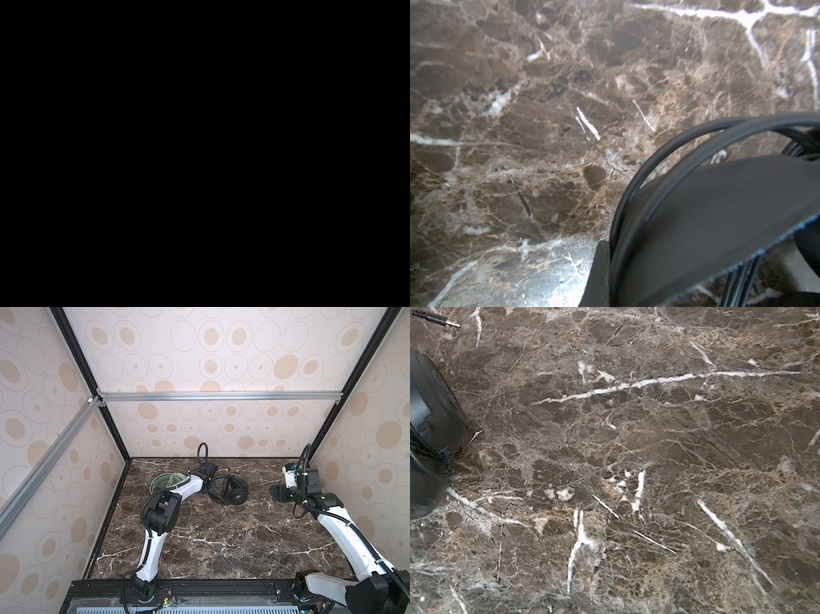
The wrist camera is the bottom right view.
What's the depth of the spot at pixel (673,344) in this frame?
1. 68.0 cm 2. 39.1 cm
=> 2
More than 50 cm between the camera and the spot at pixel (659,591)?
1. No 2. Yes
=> 1
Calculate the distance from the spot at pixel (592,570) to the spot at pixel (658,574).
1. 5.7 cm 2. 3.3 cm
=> 1
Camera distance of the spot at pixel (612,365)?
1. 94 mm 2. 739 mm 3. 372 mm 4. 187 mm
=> 3
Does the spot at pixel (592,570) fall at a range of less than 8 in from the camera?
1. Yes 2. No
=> 2
